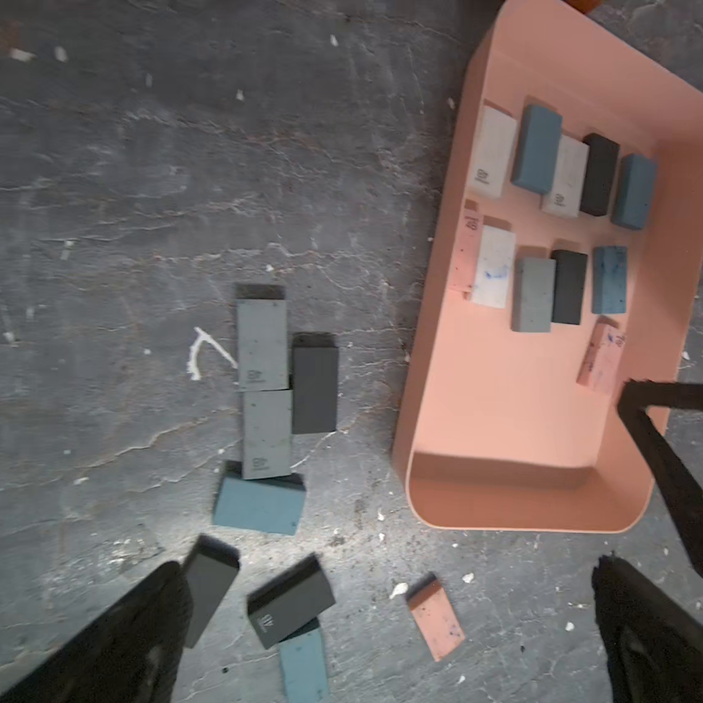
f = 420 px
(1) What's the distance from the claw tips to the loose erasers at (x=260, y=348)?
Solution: around 14.5 centimetres
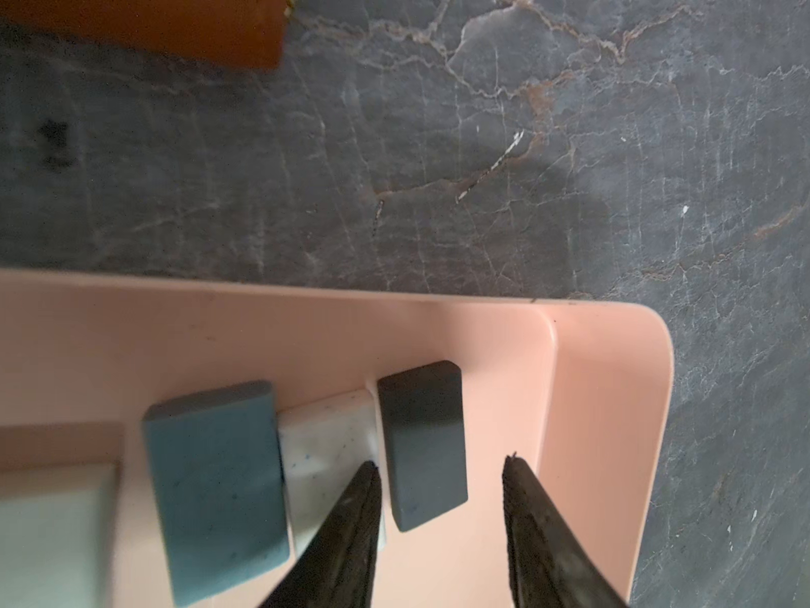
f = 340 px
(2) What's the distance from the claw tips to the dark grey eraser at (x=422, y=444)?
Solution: around 1.1 centimetres
